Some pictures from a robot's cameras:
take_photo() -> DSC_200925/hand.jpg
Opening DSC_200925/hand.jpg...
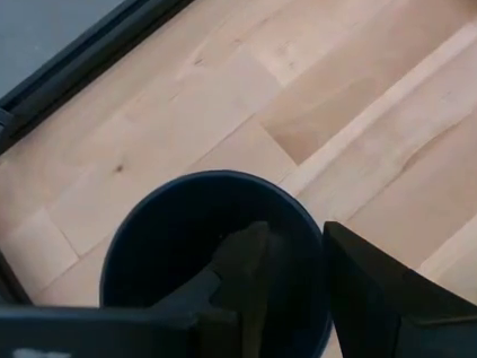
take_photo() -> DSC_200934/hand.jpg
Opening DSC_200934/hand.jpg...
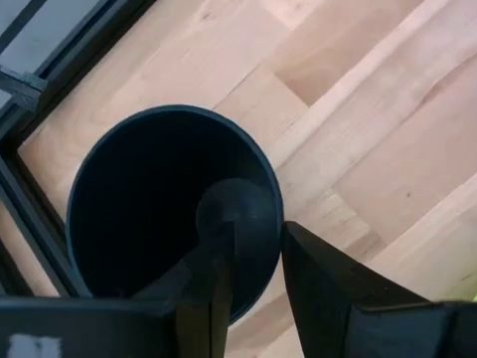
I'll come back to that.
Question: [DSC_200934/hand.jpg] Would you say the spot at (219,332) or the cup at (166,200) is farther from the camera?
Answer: cup at (166,200)

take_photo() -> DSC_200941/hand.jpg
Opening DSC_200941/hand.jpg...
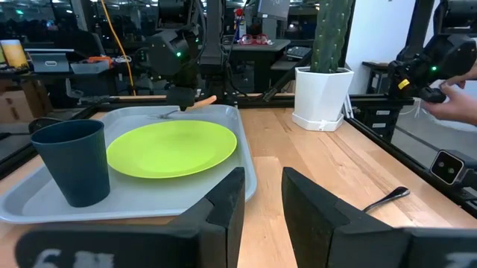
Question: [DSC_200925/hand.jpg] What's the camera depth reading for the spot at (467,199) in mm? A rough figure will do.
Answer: 214

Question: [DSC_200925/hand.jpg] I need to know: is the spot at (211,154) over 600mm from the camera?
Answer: nope

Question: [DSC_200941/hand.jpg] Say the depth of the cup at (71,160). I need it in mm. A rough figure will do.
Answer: 296

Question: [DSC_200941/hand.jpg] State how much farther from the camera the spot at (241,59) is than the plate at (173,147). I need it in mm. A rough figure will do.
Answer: 606

